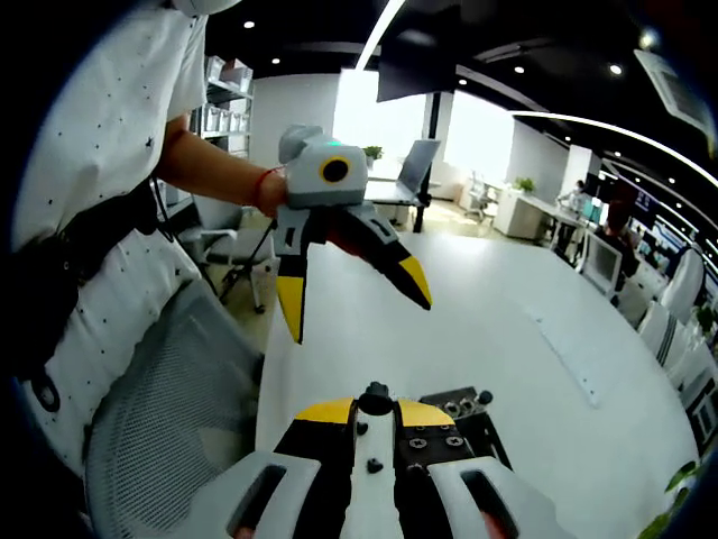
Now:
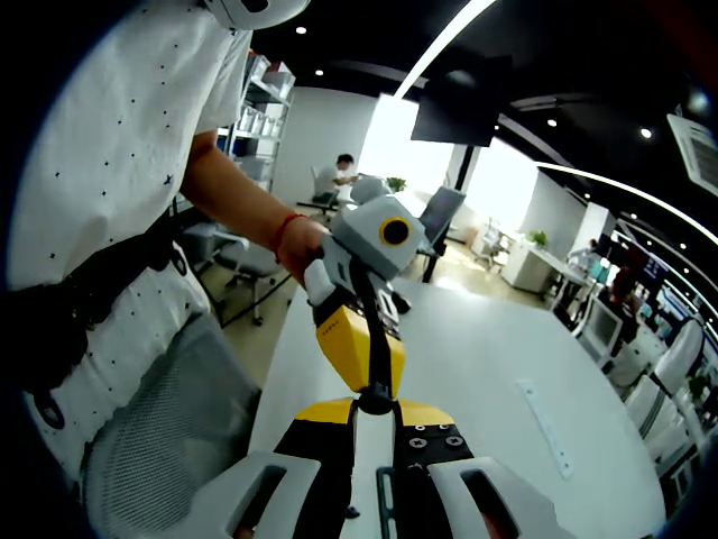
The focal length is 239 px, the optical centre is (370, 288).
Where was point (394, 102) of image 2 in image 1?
[356, 74]
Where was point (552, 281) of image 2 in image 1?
[546, 226]
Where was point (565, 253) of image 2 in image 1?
[554, 197]
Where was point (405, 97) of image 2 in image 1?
[366, 67]
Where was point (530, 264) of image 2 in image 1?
[520, 211]
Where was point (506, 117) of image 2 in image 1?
[471, 70]
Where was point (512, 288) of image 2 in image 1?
[506, 237]
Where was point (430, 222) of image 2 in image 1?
[409, 175]
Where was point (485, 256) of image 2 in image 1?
[474, 210]
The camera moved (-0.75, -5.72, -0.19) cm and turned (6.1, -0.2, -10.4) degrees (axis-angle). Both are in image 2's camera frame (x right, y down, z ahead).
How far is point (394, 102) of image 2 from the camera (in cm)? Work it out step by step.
Same point in image 1: (356, 74)
Lens distortion: too large to triangulate
Depth ≈ 319.7 cm
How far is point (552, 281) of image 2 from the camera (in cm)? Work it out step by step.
Same point in image 1: (546, 226)
Lens distortion: too large to triangulate
Depth ≈ 348.8 cm
